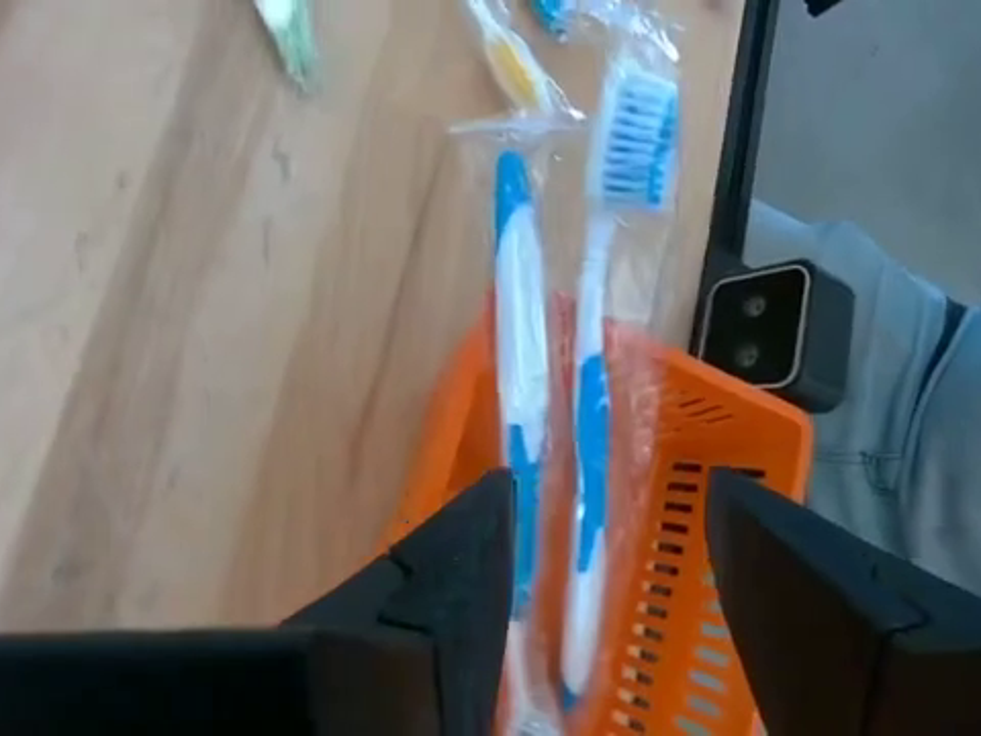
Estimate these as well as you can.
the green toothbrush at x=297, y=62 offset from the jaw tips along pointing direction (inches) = 4.4
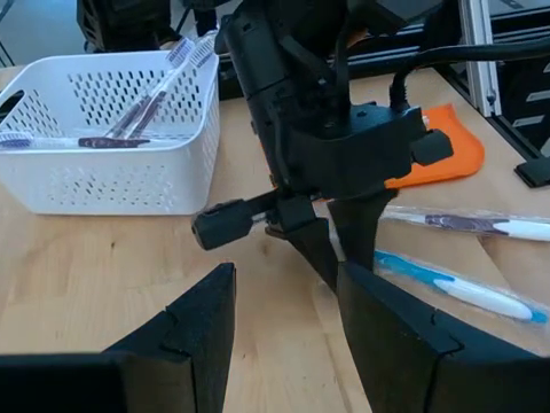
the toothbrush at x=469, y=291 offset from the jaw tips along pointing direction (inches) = 5.0
